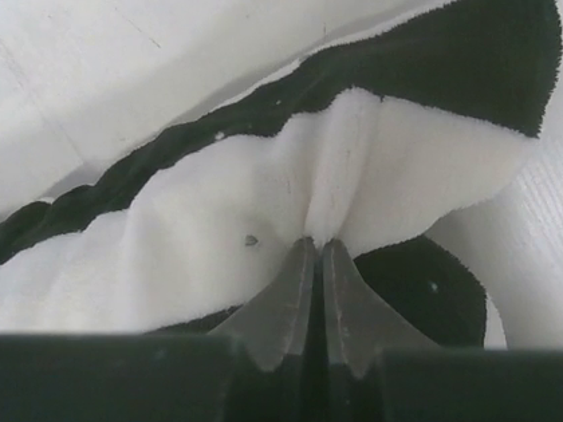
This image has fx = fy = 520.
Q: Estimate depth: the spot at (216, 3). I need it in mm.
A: 244
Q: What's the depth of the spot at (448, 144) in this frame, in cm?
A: 16.7
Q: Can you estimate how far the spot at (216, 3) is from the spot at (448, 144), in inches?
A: 5.4
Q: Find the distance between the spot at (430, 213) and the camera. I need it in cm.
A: 17.0
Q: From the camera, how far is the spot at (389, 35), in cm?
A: 20.0
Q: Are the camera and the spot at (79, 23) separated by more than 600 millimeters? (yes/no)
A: No
